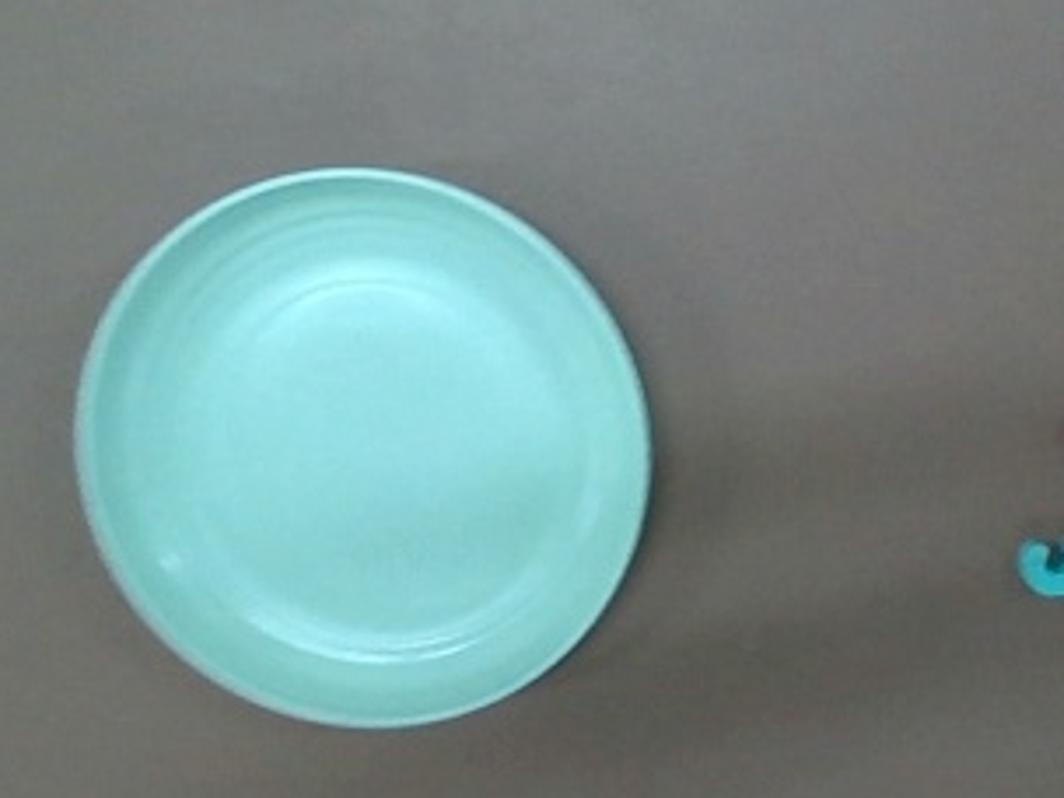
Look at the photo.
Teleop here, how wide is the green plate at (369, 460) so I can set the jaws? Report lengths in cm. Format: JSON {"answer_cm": 19.8}
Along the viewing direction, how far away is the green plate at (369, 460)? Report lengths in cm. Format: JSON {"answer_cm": 48.9}
